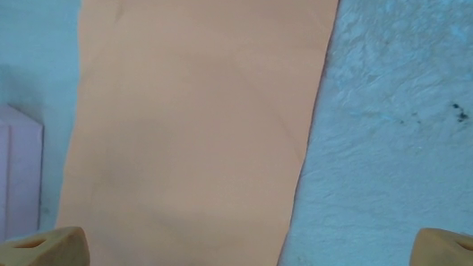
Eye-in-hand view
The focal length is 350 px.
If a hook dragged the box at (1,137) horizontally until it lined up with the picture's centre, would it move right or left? right
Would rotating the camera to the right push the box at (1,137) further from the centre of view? yes
